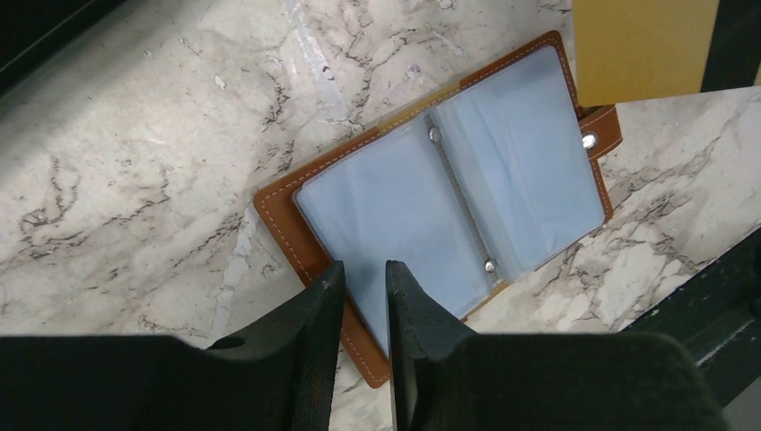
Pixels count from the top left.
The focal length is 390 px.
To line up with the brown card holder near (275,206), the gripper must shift left.
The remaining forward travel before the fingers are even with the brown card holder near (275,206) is 2.0 centimetres.
